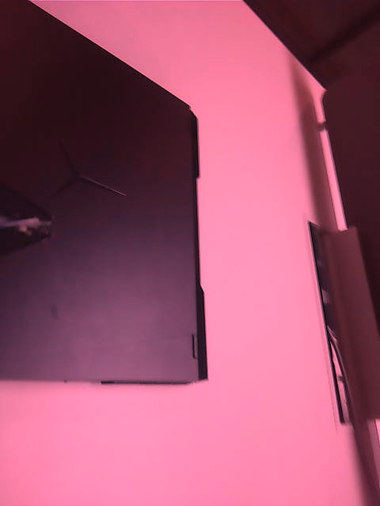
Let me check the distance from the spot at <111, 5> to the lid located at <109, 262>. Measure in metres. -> 0.373
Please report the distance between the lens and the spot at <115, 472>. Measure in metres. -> 0.304
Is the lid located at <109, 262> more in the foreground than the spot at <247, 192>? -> Yes.
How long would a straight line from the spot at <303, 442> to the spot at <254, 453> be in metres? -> 0.112
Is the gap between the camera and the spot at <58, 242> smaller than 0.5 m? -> Yes.
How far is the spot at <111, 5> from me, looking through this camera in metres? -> 0.482
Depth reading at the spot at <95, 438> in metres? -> 0.300
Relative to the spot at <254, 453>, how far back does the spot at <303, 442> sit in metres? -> 0.074
